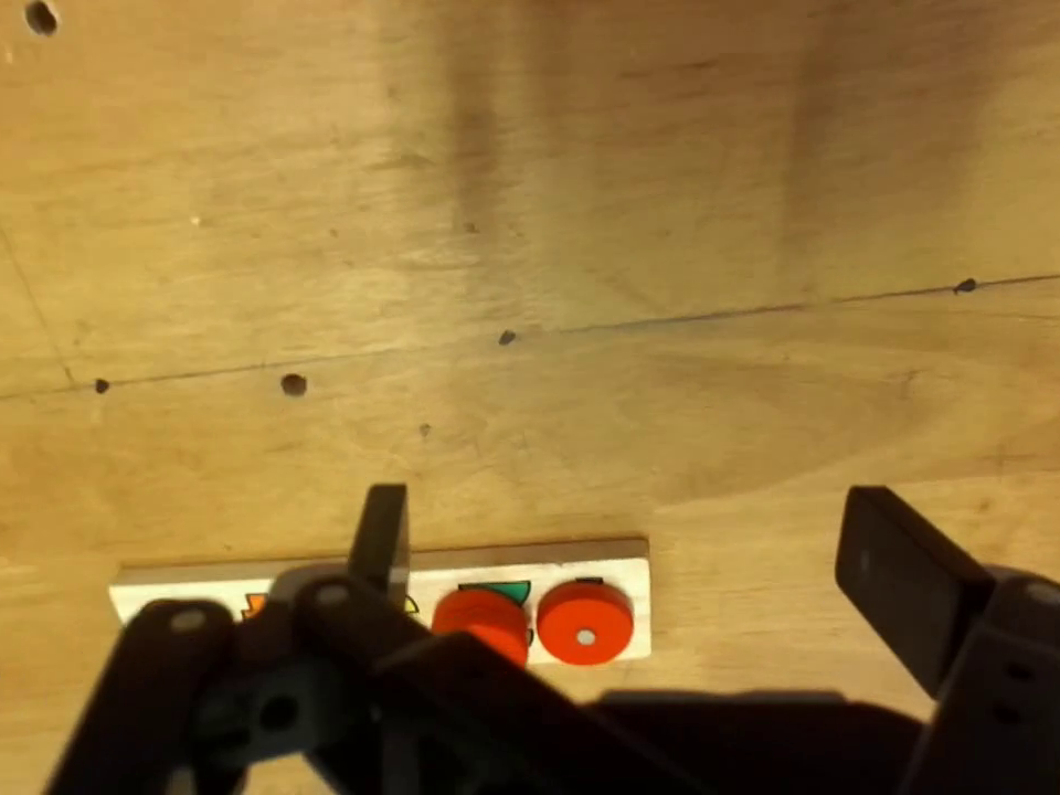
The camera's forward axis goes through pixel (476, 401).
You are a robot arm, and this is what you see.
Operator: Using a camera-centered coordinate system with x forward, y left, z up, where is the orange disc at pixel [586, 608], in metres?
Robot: [0.305, -0.042, -0.078]
